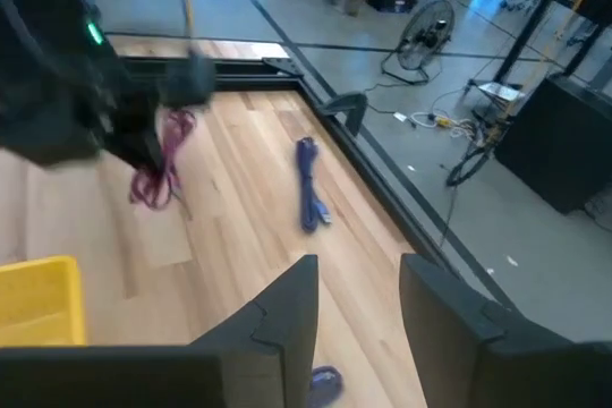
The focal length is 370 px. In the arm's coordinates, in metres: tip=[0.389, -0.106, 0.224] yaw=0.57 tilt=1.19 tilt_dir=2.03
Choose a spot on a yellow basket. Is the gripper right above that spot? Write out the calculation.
Yellow basket: at (25, 295)
Spot straight below the gripper: below the picture
Error right in the picture: about -0.186 m
Error up in the picture: about 0.080 m
Picture right, in the arm's axes = (cos(yaw), sin(yaw)) = (cos(0.57), sin(0.57)) = (0.842, 0.540)
Picture up, in the arm's axes = (-sin(yaw), cos(yaw)) = (-0.540, 0.842)
Move = error right * picture right + error up * picture up = -0.186 * (0.842, 0.540) + 0.080 * (-0.540, 0.842) = (-0.200, -0.033) m
Goal = tip + move = (0.389, -0.106) + (-0.200, -0.033) = (0.189, -0.139) m
Length of the move = sqrt((-0.200)^2 + (-0.033)^2) = 0.203 m
Lined up (within 0.02 m)? 0.203 >= 0.02, so no
